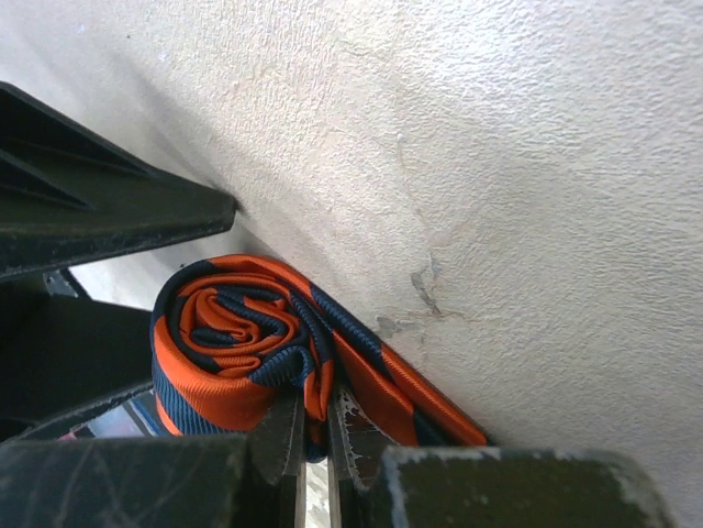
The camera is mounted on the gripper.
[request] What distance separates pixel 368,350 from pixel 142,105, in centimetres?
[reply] 11.4 cm
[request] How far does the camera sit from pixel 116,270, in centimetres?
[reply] 27.5 cm
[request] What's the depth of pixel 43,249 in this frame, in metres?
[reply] 0.114 m
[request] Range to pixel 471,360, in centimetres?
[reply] 11.2 cm
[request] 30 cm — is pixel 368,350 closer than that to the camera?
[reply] Yes
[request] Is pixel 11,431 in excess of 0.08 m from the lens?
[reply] Yes
